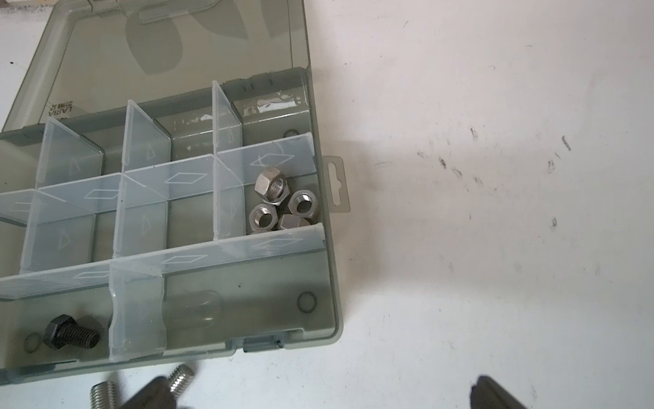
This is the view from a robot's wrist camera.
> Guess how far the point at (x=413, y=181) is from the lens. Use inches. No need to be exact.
10 in.
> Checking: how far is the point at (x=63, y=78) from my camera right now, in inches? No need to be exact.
14 in.
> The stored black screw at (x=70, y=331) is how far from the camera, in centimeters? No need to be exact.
23 cm.
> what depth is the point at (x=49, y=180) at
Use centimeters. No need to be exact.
24 cm.
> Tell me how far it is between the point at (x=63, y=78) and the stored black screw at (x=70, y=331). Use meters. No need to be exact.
0.29 m.
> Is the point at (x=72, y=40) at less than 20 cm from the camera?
No.
